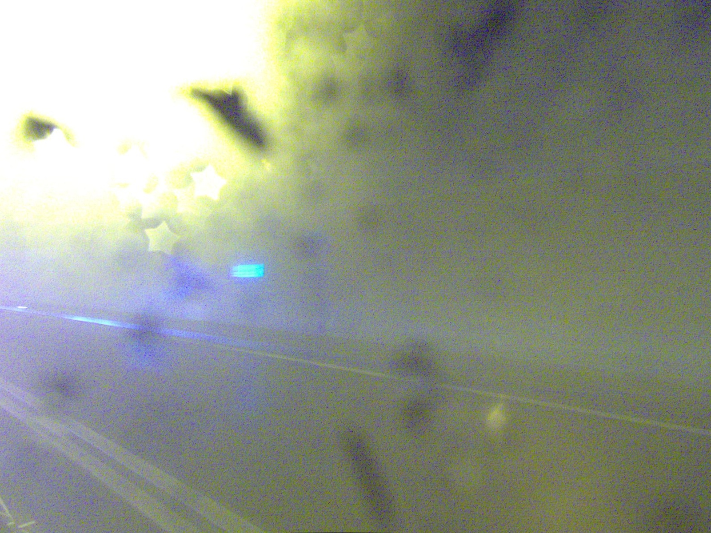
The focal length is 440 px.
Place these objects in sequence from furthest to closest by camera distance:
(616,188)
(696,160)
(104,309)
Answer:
(104,309) > (616,188) > (696,160)

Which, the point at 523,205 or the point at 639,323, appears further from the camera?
the point at 523,205

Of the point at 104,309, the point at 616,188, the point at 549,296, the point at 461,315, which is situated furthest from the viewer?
the point at 104,309

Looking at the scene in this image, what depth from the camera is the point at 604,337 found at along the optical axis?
5829 millimetres

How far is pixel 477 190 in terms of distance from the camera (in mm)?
6997

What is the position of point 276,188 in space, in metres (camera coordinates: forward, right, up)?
(9.95, -1.79, 1.70)

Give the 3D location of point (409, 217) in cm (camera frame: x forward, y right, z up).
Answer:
(784, 94, 84)

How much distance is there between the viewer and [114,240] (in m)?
15.5

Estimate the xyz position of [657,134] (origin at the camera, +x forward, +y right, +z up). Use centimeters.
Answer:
(552, 368, 157)

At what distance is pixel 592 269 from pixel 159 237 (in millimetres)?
11812

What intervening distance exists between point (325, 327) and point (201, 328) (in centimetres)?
453

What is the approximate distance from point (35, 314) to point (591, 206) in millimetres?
17499

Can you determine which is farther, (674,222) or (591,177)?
(591,177)

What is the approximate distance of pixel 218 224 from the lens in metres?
11.5

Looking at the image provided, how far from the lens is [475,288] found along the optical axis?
7.03 metres

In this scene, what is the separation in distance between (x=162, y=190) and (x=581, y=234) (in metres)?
11.1

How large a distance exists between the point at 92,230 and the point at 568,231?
646 inches

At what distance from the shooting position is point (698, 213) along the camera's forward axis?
5.34 meters

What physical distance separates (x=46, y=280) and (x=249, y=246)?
1425 centimetres

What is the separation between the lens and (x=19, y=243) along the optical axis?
21.4 metres

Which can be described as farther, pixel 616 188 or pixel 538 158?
pixel 538 158

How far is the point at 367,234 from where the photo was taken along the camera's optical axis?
8.44m

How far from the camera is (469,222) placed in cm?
711
